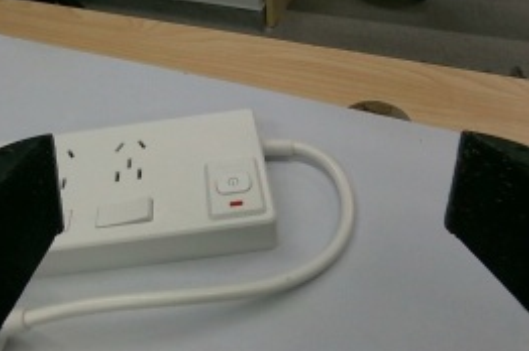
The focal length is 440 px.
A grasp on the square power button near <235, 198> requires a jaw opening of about 26 mm.
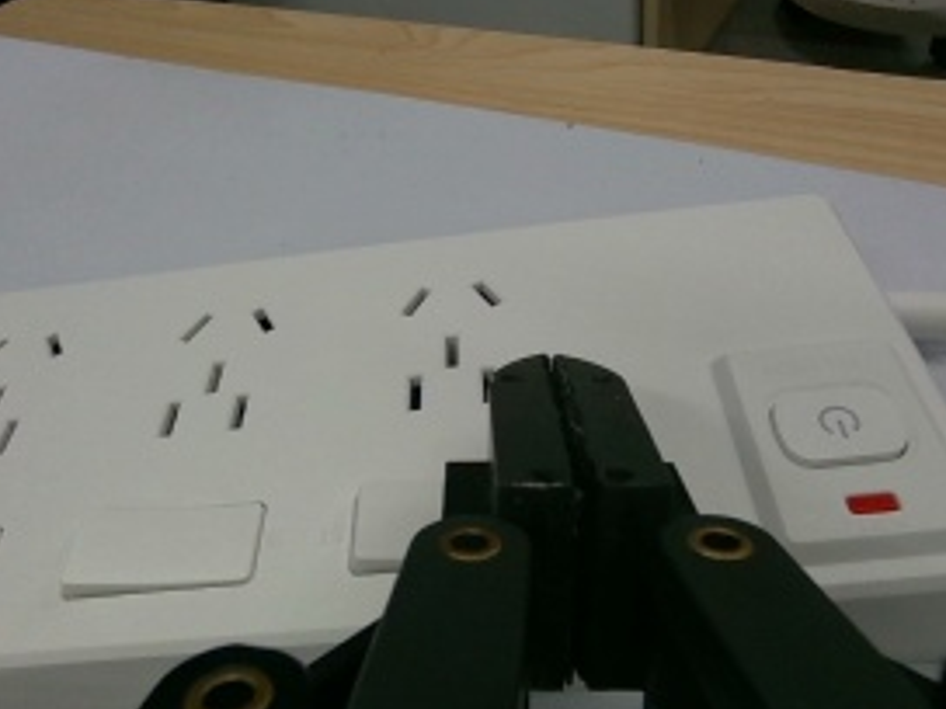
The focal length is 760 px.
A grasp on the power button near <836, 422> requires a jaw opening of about 18 mm.
